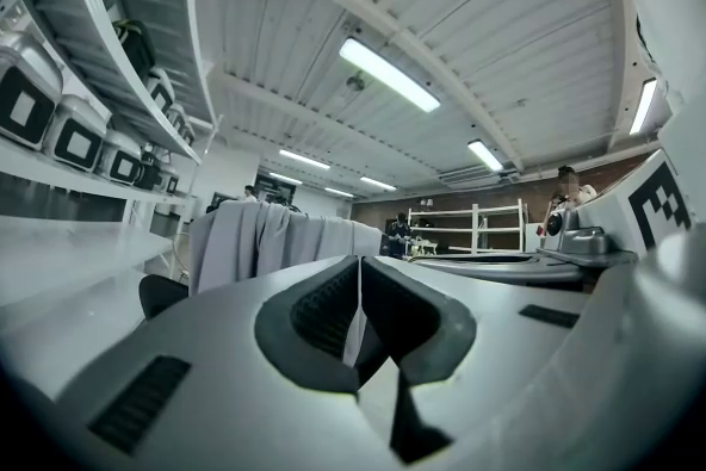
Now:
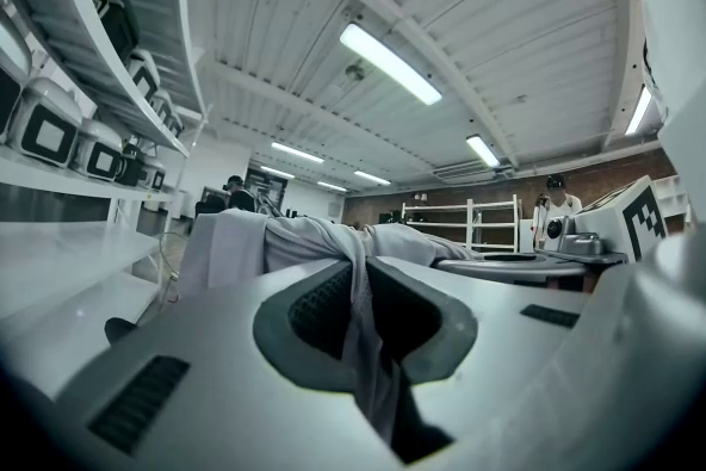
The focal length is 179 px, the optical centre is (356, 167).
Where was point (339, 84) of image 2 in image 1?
[341, 94]
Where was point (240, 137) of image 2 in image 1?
[249, 145]
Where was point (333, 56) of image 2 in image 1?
[334, 68]
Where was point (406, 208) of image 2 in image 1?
[412, 213]
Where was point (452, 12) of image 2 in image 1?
[446, 22]
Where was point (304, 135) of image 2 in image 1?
[311, 142]
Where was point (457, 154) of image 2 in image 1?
[460, 159]
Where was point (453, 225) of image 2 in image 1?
[459, 230]
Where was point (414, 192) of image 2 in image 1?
[420, 198]
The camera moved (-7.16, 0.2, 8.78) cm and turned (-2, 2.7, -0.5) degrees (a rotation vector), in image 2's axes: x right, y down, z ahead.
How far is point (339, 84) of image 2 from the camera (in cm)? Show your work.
In image 1: (341, 94)
Lens distortion: small
With the camera's turn undone = (341, 94) rotated by (2, -2.7, 0.5) degrees = (333, 86)
Disparity in x = 333 - 339 = -6 px, too small to triangulate
Estimated depth ≈ 195.1 cm
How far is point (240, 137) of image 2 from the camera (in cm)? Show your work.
In image 1: (249, 145)
Lens distortion: too large to triangulate
Estimated depth ≈ 426.5 cm
